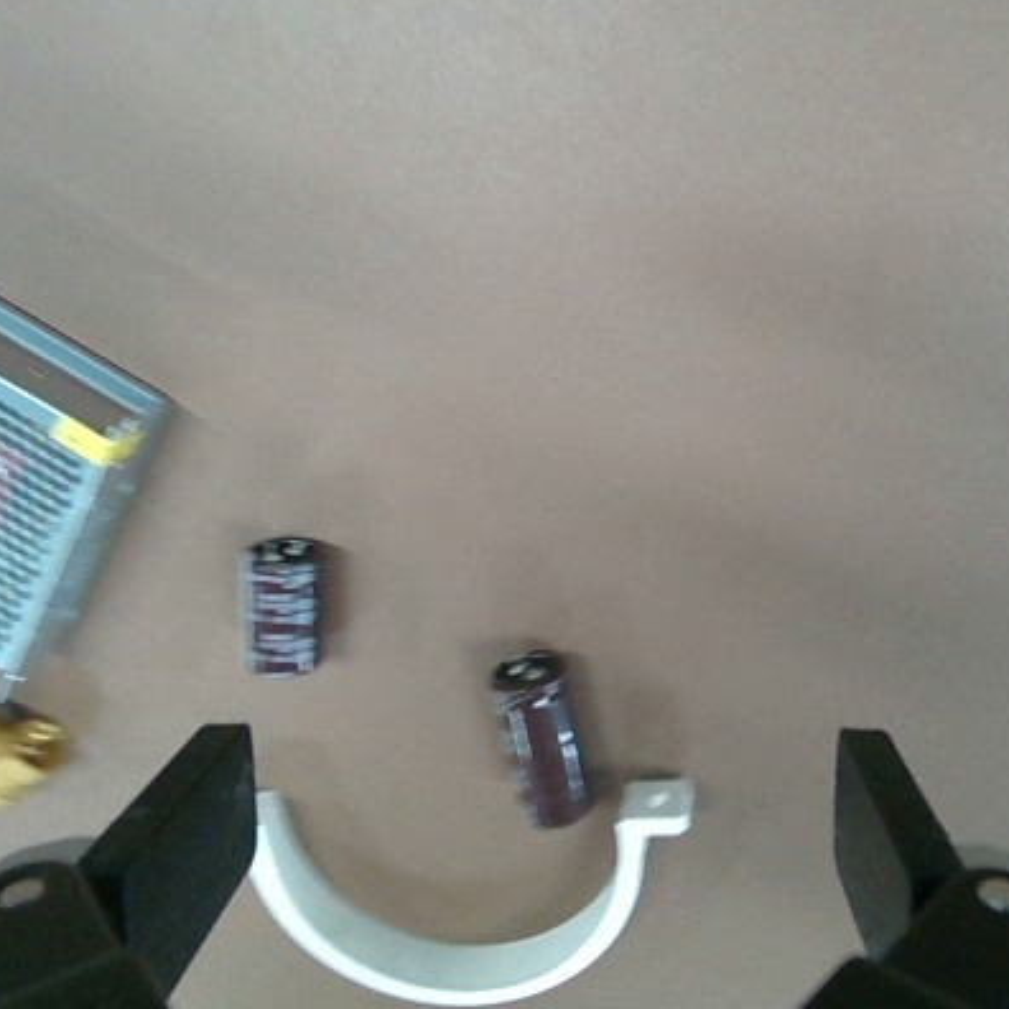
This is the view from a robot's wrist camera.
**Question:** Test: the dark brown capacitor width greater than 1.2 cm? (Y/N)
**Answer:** Y.

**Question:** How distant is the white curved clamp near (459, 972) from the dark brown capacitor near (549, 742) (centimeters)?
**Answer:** Approx. 12.7 cm.

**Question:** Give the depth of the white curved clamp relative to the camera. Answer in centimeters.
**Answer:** Approx. 41.5 cm.

